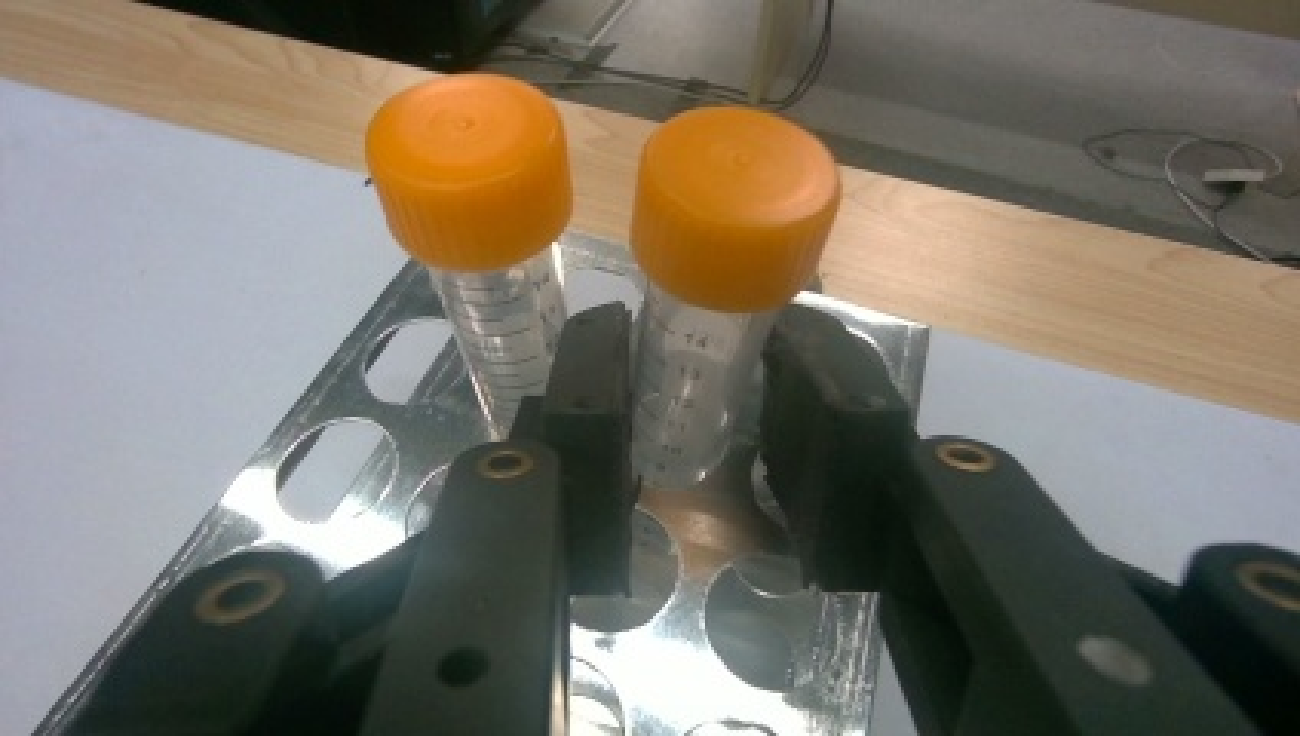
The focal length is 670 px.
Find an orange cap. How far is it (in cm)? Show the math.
Pixel: (467, 157)
Opposite edges: (442, 77), (505, 266)
Size in the image = √((505 - 442)² + (266 - 77)²) = 199 px
Real size ≈ 2.1 cm
Depth = focal length · real size / size in the image = 670 · 2.1 / 199 = 7.1 cm
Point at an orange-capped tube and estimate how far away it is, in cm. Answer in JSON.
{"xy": [737, 179], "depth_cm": 6.5}
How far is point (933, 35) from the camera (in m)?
1.69
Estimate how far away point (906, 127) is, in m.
1.45
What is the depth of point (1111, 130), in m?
1.47
